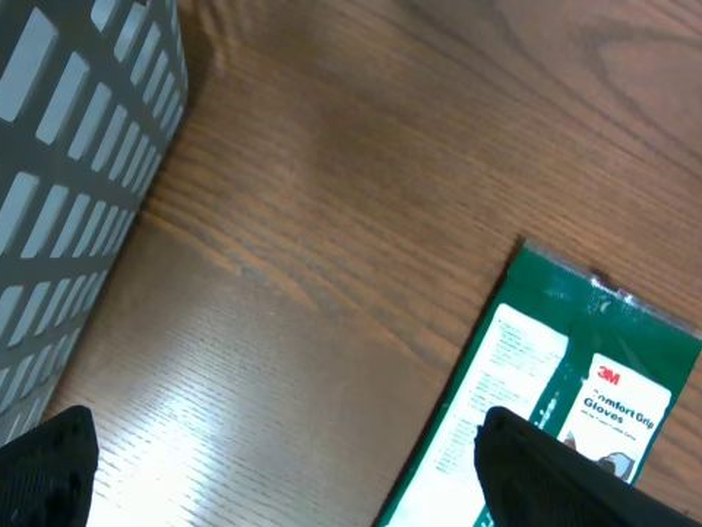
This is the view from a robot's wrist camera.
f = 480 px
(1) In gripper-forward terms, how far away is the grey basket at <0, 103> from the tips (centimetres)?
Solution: Approximately 4.3 centimetres
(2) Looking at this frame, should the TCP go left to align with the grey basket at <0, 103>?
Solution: Yes
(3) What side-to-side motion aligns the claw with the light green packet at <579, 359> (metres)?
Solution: Right: 0.195 metres
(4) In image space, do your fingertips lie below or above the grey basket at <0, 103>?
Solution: Below
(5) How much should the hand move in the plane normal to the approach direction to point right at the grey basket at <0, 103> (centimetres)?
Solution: Left: 6.6 centimetres, up: 5.8 centimetres
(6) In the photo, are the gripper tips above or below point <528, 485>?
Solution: Above
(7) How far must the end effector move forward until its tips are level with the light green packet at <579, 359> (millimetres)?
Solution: Approximately 183 millimetres
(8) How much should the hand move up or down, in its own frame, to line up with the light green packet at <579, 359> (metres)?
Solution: Down: 0.123 metres
